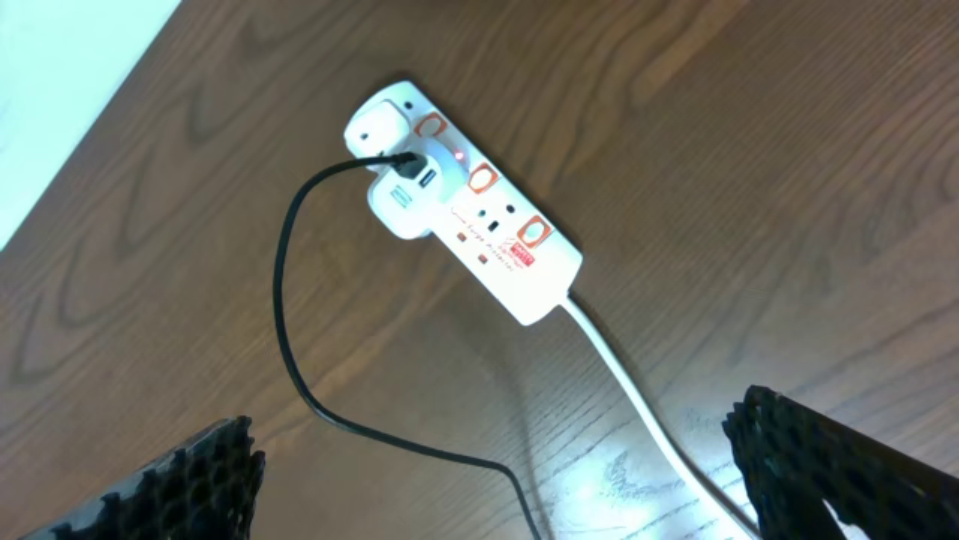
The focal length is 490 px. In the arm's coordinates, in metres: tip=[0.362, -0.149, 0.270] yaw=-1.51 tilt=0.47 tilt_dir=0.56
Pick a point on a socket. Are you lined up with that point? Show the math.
Socket: at (472, 203)
Going straight down, the gripper lands at: (562, 308)
Gap right in the picture ≈ -0.064 m
Gap up in the picture ≈ 0.075 m
Picture right, in the arm's axes = (cos(yaw), sin(yaw)) = (cos(-1.51), sin(-1.51)) = (0.061, -0.998)
Picture up, in the arm's axes = (-sin(yaw), cos(yaw)) = (0.998, 0.061)
Move = gap right · picture right + gap up · picture up = -0.064 · (0.061, -0.998) + 0.075 · (0.998, 0.061) = (0.071, 0.068) m
Goal = tip + move = (0.362, -0.149) + (0.071, 0.068) = (0.433, -0.081) m
Length of the move = √(0.071² + 0.068²) = 0.098 m
Lined up (within 0.02 m)? 0.098 ≥ 0.02, so no
